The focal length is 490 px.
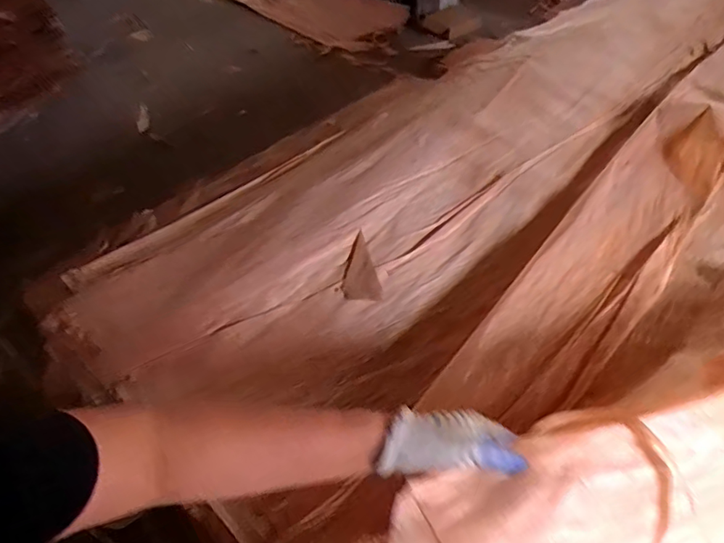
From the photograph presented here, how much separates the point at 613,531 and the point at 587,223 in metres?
0.581

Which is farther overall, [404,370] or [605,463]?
[404,370]

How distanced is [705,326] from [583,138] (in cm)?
53.2

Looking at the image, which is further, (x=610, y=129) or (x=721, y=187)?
(x=610, y=129)

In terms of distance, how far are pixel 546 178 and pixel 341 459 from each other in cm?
80.0

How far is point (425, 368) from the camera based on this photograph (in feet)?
2.466

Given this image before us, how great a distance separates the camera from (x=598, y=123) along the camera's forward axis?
1167 mm

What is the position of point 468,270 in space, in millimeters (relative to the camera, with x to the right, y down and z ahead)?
(191, -2, 879)

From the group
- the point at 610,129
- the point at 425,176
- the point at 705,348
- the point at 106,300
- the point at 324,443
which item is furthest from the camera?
the point at 610,129

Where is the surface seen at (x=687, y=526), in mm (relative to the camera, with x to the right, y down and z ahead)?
(332, 259, 499)

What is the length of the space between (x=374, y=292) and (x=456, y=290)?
0.467ft

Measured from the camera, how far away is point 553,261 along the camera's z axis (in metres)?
0.842

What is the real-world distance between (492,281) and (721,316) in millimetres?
350

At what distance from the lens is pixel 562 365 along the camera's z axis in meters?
0.717

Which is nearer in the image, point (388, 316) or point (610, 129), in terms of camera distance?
point (388, 316)

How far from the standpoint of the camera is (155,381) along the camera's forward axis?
2.431ft

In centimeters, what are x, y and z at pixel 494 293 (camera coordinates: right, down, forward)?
(22.3, 3.7, 82.6)

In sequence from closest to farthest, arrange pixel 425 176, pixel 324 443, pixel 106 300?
pixel 324 443, pixel 106 300, pixel 425 176

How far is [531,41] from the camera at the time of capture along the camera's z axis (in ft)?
4.843

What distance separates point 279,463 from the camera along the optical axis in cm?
40.9

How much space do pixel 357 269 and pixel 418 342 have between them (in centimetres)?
18.3

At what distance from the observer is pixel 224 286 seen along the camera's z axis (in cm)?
86.1

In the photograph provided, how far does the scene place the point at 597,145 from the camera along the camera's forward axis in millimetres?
1099
